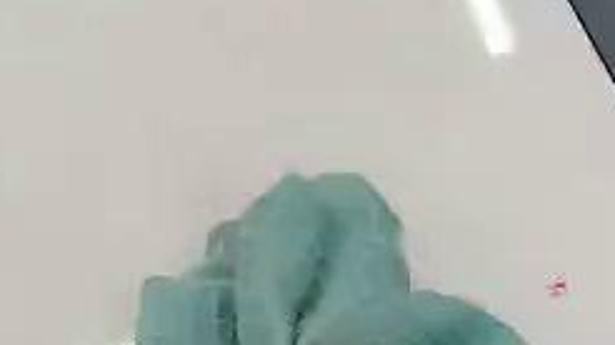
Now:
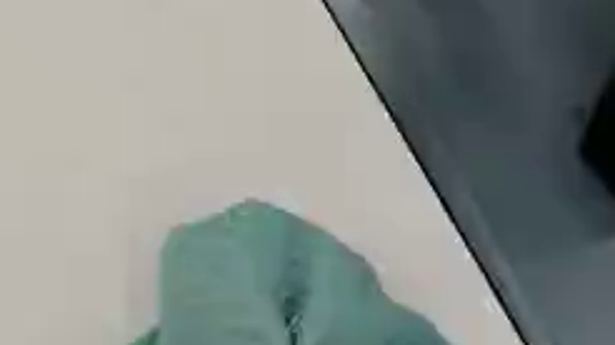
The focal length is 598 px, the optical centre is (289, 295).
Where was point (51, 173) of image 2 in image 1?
[239, 19]
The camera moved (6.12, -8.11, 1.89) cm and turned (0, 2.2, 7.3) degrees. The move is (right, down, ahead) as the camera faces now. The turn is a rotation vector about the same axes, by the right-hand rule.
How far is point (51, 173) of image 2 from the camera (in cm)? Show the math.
In image 1: (239, 19)
Lens distortion: small
Without the rotation = (239, 19) rotated by (0, -2.2, -7.3) degrees = (181, 28)
Parallax in y = 28 − 173 = -145 px
Pixels from centre = 28 − 295 = -267 px
Depth = (focal length × move down − pixels from centre × move ahead) ÷ parallax = (598 × (-8.11) − (-267) × 1.89) ÷ (-145) = (-4849.78 − (-504.63)) ÷ (-145) = -4345.15 ÷ (-145) = 30.0 cm
